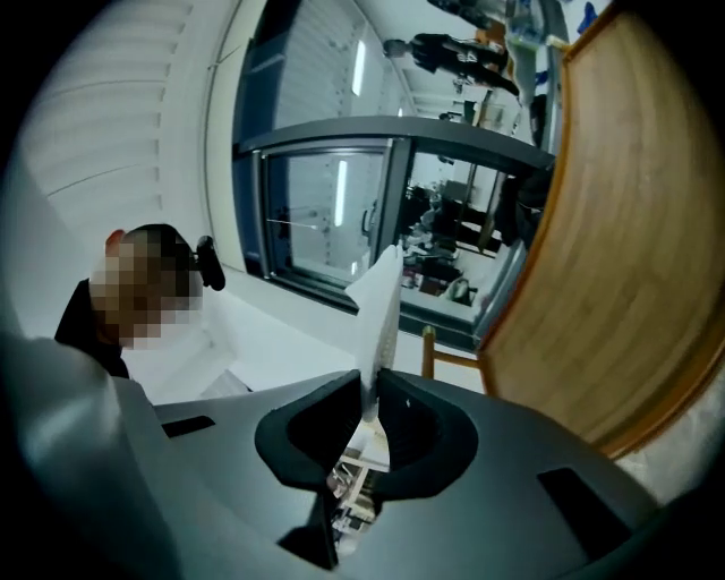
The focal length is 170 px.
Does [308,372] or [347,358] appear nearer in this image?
[347,358]

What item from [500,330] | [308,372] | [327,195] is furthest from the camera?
[308,372]

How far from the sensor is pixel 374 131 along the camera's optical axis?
1.687 ft

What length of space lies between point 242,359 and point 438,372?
6.655 ft

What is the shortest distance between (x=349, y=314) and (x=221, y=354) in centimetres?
195.2

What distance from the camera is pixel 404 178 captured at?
0.595m

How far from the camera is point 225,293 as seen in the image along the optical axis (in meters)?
1.030

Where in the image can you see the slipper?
(383, 305)

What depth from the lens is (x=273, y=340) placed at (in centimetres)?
102.2

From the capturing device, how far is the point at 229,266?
4.127 ft

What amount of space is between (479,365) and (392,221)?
60.3 centimetres

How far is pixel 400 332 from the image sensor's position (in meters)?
0.899

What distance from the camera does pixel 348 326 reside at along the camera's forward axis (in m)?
0.895

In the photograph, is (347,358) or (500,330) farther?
(347,358)

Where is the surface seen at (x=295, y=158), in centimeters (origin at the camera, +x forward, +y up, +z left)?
(77.9, 73.0, 40.8)

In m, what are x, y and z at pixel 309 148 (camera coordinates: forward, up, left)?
(0.673, 0.678, 0.283)

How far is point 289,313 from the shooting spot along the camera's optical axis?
930mm

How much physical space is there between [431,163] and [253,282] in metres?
1.347
